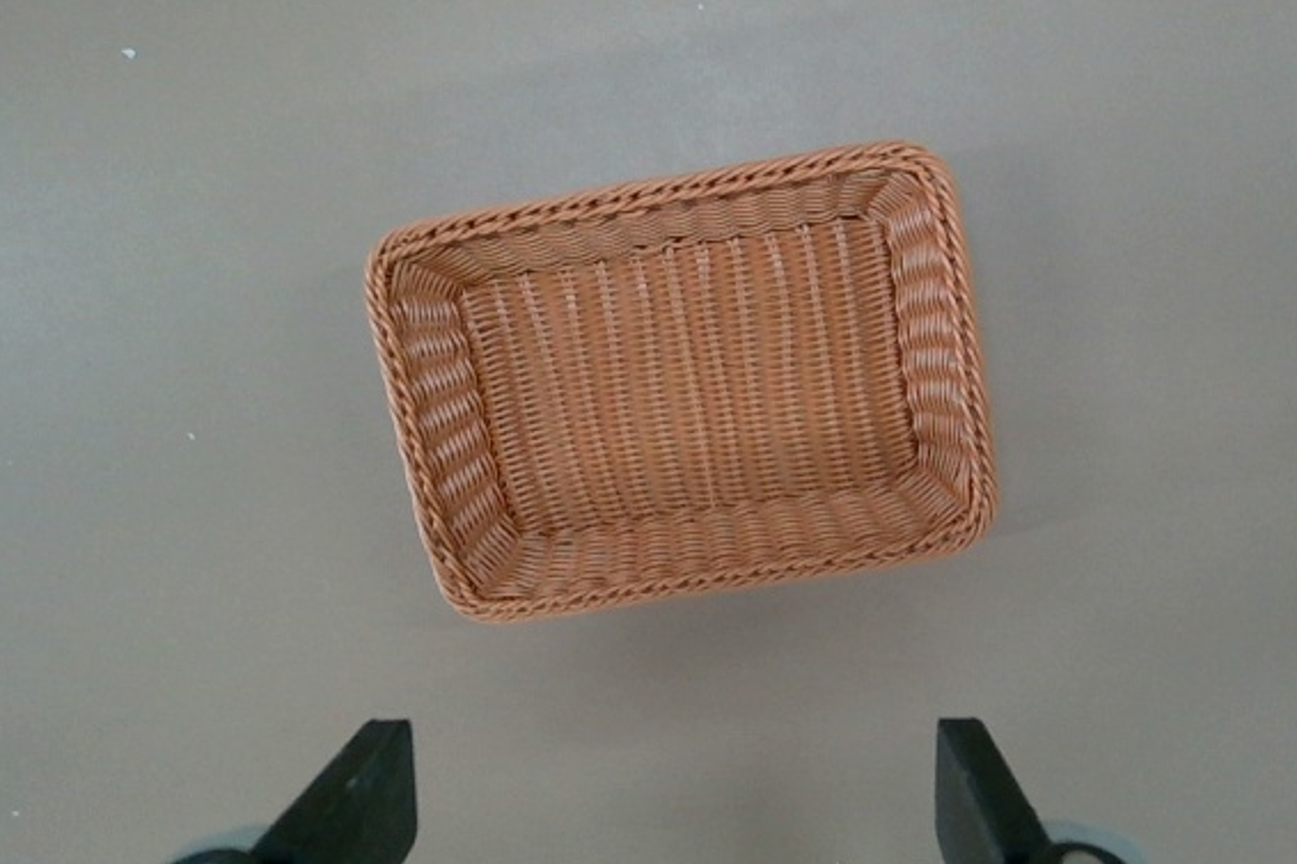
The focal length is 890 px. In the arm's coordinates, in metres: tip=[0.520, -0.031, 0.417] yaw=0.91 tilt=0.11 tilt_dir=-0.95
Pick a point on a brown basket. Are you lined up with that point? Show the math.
Brown basket: at (704, 381)
Spot straight below the gripper: (736, 376)
Offset right in the picture ≈ -0.021 m
Offset up in the picture ≈ -0.002 m
Picture right, in the arm's axes = (cos(yaw), sin(yaw)) = (cos(0.91), sin(0.91)) = (0.614, 0.790)
Picture up, in the arm's axes = (-sin(yaw), cos(yaw)) = (-0.790, 0.614)
Move = offset right × picture right + offset up × picture up = -0.021 × (0.614, 0.790) + (-0.002) × (-0.790, 0.614) = (-0.011, -0.018) m
Target = tip + move = (0.520, -0.031) + (-0.011, -0.018) = (0.509, -0.049) m
Length of the move = √((-0.011)² + (-0.018)²) = 0.021 m
Lined up (within 0.02 m)? 0.021 ≥ 0.02, so no
